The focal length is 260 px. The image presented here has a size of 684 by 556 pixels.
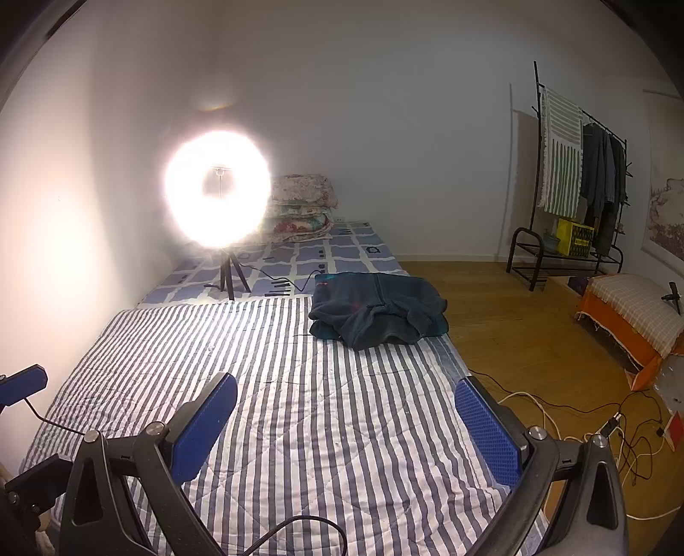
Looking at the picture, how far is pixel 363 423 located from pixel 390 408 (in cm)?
5.4

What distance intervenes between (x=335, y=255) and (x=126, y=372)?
87.5cm

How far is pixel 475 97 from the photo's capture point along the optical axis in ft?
4.233

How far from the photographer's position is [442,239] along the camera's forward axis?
1774 mm

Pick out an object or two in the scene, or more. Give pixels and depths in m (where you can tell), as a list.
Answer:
- garment [378, 310]: 0.551 m
- orange low bed [633, 317]
- clothes rack [569, 180]

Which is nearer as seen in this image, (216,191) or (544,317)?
(216,191)

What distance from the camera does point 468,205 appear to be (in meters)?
1.665

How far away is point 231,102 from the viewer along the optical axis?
1210 millimetres

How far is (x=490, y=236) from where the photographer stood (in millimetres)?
1785

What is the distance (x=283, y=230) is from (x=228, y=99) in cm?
99.8

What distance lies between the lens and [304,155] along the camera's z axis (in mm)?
1439

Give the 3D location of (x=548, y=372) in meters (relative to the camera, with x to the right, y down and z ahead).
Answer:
(0.848, 0.340, 0.793)

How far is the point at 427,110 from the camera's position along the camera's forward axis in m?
1.346

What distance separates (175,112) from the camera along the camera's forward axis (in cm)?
89.8

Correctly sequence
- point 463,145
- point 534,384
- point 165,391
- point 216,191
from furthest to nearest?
point 463,145
point 534,384
point 216,191
point 165,391

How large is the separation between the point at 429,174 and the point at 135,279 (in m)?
1.734

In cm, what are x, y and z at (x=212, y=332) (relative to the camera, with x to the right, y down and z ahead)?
(-33.1, 10.5, 59.7)

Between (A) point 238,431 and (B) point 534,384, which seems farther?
(B) point 534,384
